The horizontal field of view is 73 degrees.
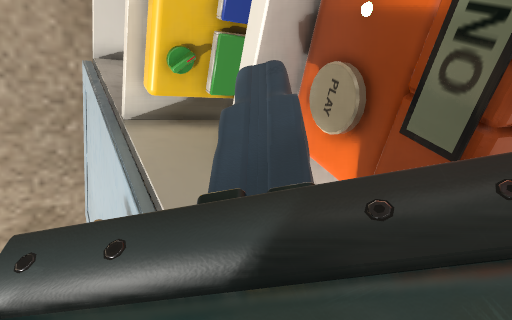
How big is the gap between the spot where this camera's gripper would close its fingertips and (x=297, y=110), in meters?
0.044

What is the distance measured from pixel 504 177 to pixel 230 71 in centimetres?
44.9

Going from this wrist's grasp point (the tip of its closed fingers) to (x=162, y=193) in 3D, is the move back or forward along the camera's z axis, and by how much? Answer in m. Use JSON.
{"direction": "forward", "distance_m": 0.216}

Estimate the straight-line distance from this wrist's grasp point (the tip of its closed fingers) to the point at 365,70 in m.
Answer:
0.044

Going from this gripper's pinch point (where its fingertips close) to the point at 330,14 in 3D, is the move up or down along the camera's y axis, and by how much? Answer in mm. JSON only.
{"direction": "up", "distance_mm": 37}

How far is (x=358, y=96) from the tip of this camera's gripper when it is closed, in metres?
0.041

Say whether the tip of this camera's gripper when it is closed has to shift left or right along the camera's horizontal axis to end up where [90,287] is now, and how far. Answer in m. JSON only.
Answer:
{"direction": "left", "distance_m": 0.034}

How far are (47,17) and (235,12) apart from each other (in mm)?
518

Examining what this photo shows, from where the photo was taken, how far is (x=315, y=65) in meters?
0.179

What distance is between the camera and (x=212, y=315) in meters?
0.052

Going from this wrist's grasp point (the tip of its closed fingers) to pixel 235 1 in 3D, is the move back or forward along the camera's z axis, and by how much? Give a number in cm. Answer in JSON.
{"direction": "forward", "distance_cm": 28.8}

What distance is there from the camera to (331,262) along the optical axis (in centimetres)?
5.4

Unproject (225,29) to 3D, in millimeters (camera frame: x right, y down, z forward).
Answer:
(-41, -177, 469)

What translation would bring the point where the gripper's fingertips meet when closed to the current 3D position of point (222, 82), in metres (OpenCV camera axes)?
(-0.051, -0.076, 0.335)

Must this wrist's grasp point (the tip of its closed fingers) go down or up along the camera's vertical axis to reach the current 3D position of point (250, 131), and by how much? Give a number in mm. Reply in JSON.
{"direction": "down", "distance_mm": 24}

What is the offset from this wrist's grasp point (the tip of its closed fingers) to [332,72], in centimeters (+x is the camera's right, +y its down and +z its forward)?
(3.1, -0.8, 1.1)

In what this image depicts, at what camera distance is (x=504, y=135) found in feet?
0.371

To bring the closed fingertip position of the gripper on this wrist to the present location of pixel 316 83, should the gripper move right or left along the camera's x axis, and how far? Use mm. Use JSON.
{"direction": "right", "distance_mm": 26}

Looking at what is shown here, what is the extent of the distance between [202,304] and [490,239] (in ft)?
0.145

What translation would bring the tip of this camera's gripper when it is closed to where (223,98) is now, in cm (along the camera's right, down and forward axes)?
(-5.7, -6.8, 41.6)
